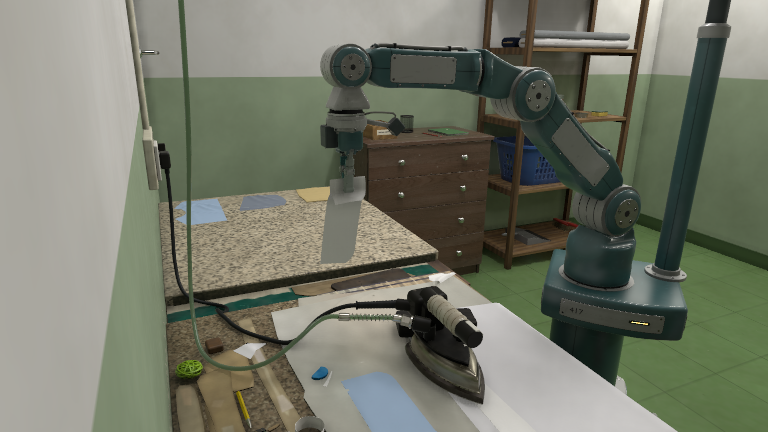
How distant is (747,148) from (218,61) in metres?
3.379

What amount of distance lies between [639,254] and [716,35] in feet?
9.337

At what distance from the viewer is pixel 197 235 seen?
1652mm

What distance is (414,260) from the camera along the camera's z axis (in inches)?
59.70

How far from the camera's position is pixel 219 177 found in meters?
2.803

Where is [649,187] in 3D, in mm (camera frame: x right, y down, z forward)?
(2141, -230, 4049)

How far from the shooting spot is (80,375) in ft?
0.590

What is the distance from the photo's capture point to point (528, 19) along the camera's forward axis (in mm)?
2810

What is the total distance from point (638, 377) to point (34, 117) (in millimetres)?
2482

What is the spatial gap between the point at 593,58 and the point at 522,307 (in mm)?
2006

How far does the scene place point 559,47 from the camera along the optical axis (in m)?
2.988

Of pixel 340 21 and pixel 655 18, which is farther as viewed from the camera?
pixel 655 18

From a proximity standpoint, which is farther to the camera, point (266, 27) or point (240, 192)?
point (240, 192)

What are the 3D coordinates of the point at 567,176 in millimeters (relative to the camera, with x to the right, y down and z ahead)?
(388, -83, 1061)

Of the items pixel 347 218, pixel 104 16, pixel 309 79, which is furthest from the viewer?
pixel 309 79

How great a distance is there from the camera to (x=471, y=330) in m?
0.813

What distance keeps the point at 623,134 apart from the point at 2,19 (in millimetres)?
3665

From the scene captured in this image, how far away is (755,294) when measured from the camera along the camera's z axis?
2.971 meters

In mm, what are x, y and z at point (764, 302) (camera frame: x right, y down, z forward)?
(2179, 495, 2875)

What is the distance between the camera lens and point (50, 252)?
0.159m

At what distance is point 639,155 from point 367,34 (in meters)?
2.545

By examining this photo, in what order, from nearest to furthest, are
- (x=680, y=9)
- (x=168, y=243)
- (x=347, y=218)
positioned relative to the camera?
(x=347, y=218)
(x=168, y=243)
(x=680, y=9)
